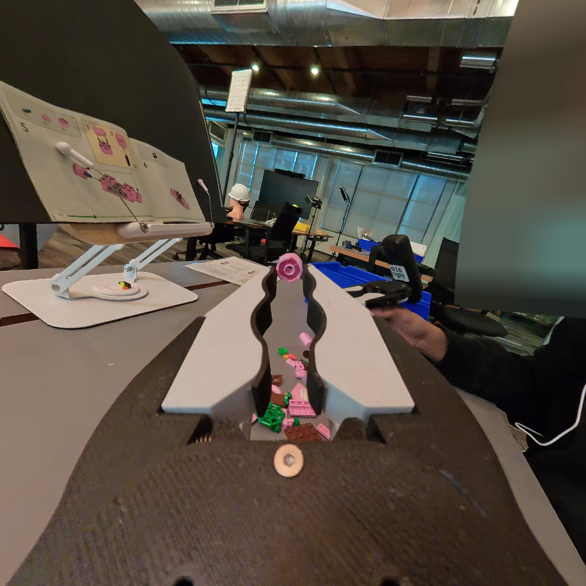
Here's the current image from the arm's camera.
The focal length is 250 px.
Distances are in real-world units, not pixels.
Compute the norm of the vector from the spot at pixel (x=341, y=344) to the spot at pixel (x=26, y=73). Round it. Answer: Somewhere around 0.32 meters.
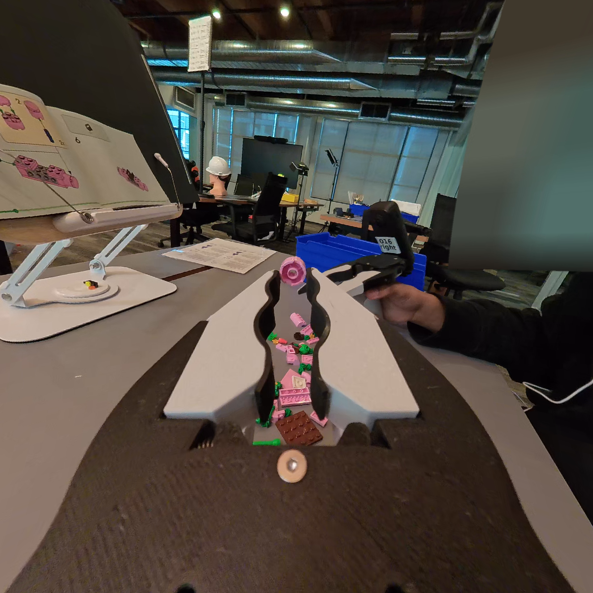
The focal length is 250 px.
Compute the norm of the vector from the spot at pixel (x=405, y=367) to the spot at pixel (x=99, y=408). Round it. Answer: Somewhere around 0.26 meters.
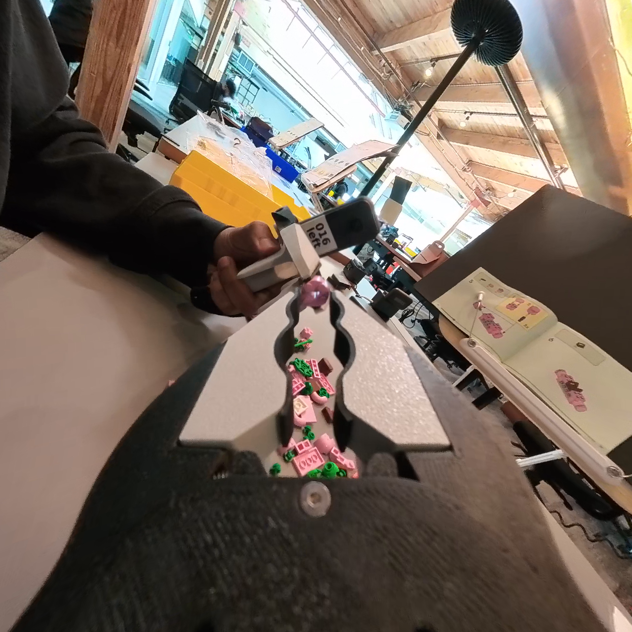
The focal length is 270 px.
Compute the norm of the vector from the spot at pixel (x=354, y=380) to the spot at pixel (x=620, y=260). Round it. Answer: Somewhere around 0.51 meters.
